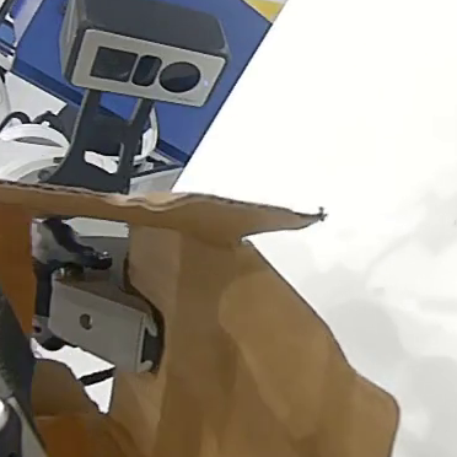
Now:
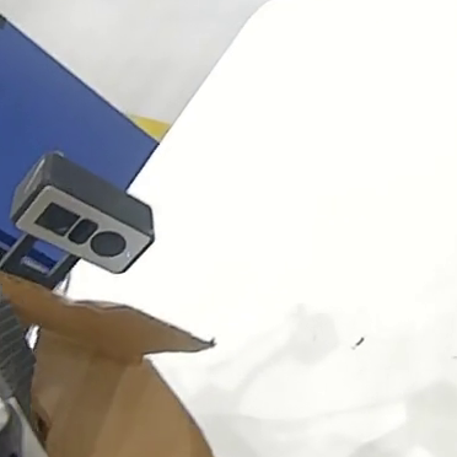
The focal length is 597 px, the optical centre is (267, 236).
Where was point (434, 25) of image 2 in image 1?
out of view
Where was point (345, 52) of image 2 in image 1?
out of view
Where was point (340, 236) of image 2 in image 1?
out of view
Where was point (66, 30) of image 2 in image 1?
out of view
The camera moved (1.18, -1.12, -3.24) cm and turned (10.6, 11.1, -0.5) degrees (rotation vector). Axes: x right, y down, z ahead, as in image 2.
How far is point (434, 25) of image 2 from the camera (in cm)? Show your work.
Same point in image 1: out of view, so can't triangulate
Estimated depth ≈ 59.2 cm
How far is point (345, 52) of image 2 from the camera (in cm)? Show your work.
Same point in image 1: out of view, so can't triangulate
Estimated depth ≈ 66.1 cm
